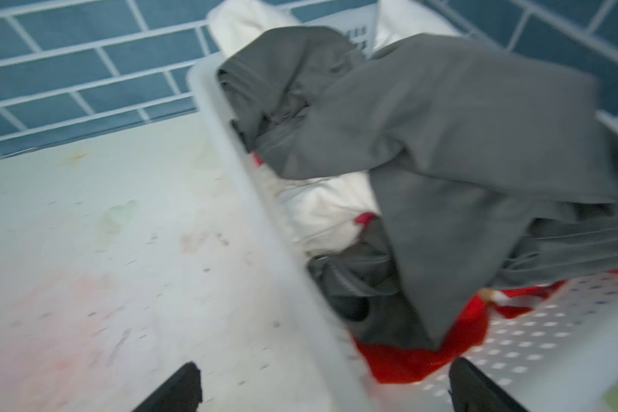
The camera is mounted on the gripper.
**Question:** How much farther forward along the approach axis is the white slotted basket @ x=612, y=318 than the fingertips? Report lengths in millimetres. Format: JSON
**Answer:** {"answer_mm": 35}

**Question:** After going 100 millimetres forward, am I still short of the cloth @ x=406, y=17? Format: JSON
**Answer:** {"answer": true}

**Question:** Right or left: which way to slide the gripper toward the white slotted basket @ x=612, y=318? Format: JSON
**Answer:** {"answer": "right"}

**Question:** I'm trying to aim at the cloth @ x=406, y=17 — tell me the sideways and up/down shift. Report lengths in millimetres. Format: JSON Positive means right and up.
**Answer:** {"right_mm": 93, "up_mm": 150}

